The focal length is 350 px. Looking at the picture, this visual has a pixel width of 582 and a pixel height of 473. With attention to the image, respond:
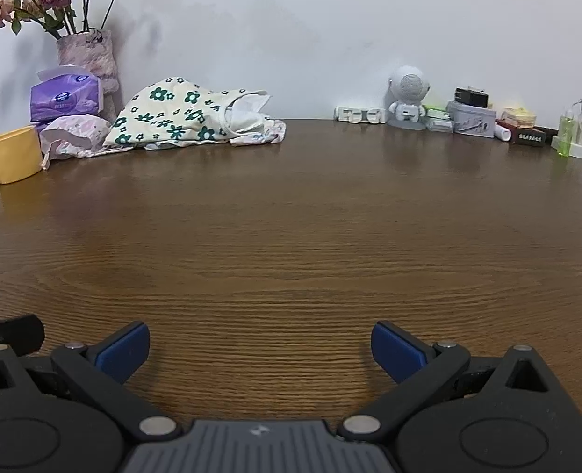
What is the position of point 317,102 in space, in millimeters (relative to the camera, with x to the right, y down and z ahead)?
(62, -293, 728)

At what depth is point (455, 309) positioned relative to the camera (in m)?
0.20

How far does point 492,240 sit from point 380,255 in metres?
0.12

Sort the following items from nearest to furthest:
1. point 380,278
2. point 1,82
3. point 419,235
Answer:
point 380,278
point 419,235
point 1,82

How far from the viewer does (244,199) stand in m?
0.35

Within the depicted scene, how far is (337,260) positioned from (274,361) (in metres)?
0.10

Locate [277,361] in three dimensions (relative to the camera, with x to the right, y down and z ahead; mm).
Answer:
(-6, 64, 172)

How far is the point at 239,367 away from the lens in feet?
0.55

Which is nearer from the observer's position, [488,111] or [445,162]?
[445,162]

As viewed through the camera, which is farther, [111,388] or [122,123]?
[122,123]

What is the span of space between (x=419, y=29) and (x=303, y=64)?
0.914ft

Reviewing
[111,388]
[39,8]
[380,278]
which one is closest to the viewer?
[111,388]

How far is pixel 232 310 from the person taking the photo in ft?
0.67

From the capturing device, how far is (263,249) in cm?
26.6

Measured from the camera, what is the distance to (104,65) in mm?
594

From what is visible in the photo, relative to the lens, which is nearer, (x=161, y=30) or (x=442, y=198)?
(x=442, y=198)

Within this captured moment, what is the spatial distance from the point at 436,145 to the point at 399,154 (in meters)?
0.12

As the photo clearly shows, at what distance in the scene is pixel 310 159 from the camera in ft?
1.51

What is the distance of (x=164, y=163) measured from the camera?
45.7 centimetres

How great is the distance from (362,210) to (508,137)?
565mm

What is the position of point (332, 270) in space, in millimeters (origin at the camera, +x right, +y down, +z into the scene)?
(29, 24, 242)

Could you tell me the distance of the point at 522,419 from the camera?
5.0 cm

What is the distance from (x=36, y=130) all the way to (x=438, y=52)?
32.66 inches
